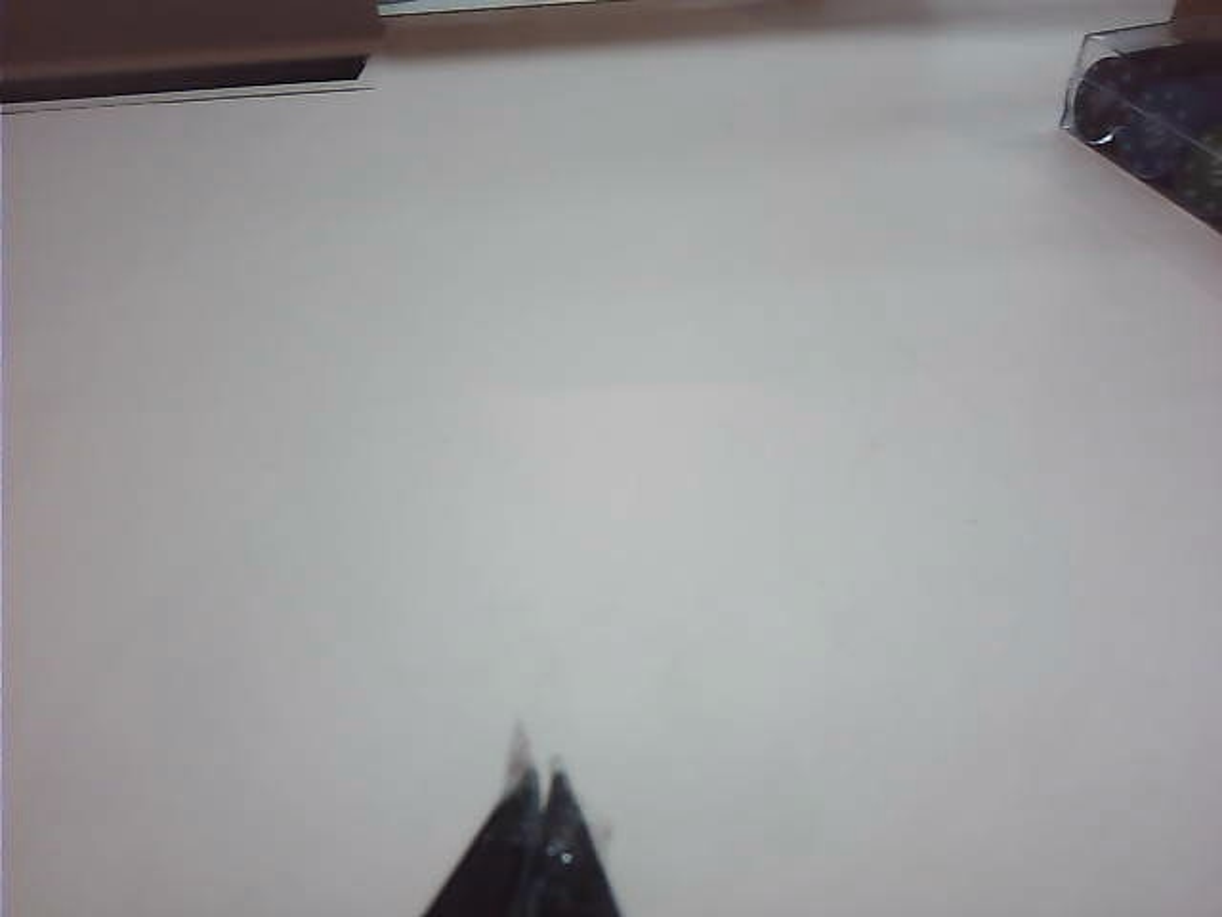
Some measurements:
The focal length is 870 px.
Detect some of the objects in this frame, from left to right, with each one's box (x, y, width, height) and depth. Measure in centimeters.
brown box: [0, 0, 382, 101], 63.7 cm
clear plastic container: [1062, 15, 160, 212], 40.8 cm

